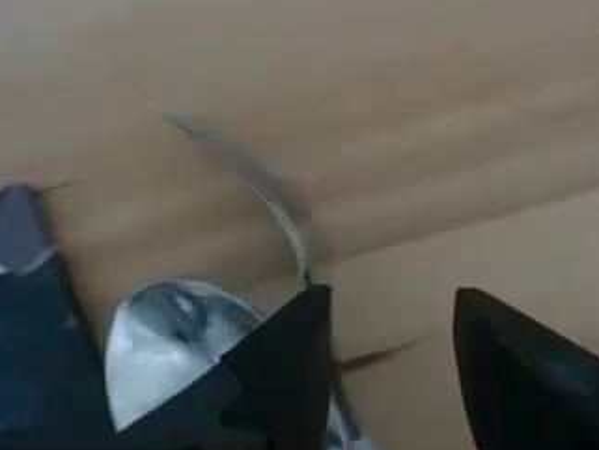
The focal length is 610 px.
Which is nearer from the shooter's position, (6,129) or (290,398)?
(290,398)

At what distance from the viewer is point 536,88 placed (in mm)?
127

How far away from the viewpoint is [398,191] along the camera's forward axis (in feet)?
0.42

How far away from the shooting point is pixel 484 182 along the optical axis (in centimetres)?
12.7

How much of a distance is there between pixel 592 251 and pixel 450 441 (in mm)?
50

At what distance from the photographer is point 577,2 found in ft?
0.42

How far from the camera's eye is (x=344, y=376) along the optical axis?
0.13 metres

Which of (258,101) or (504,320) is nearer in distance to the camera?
(504,320)

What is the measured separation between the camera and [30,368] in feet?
0.41

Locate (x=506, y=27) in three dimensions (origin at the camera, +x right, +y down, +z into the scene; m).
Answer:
(0.046, -0.044, 0.129)

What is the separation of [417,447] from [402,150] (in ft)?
0.20

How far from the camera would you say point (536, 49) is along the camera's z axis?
0.13m

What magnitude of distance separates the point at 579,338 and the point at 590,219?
2.5 cm

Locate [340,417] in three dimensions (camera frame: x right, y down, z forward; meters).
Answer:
(0.009, 0.039, 0.124)

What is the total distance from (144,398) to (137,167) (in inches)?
1.95

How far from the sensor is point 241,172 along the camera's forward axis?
13.1 cm
